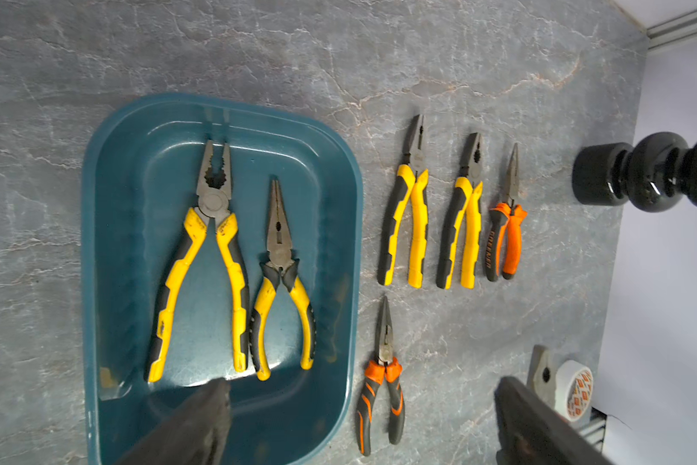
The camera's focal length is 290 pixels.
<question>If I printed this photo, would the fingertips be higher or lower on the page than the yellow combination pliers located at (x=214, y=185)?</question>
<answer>lower</answer>
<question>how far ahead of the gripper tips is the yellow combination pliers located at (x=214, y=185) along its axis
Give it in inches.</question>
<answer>around 6.2 inches</answer>
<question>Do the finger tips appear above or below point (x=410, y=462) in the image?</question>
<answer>above</answer>
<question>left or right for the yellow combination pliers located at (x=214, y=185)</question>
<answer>left</answer>
